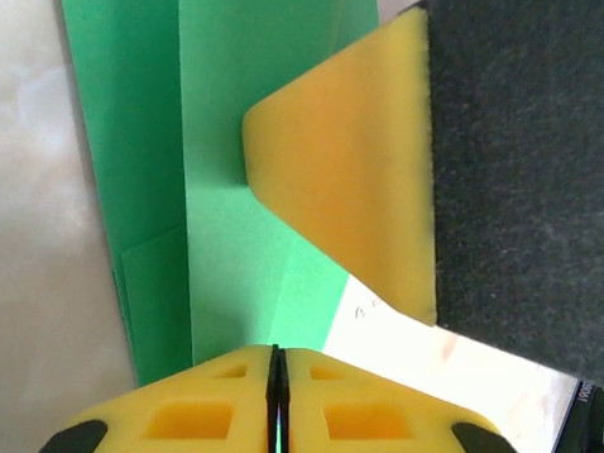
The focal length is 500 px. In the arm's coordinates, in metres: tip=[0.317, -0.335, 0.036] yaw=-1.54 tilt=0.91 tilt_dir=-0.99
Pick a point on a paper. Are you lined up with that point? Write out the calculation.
Paper: pixel (259, 71)
Going straight down, the gripper lands at: (212, 346)
Offset right in the image ≈ -0.007 m, ignoring height (the point only appears right of the landing spot because of the viewpoint)
Offset up in the image ≈ 0.054 m
Image right, in the arm's axes = (cos(yaw), sin(yaw)) = (cos(-1.54), sin(-1.54)) = (0.031, -1.000)
Image up, in the arm's axes = (-sin(yaw), cos(yaw)) = (1.000, 0.031)
Move = offset right × image right + offset up × image up = -0.007 × (0.031, -1.000) + 0.054 × (1.000, 0.031) = (0.054, 0.009) m
Target = tip + move = (0.317, -0.335) + (0.054, 0.009) = (0.371, -0.326) m
Length of the move = √(0.054² + 0.009²) = 0.055 m
Lined up (within 0.02 m)? 0.055 ≥ 0.02, so no
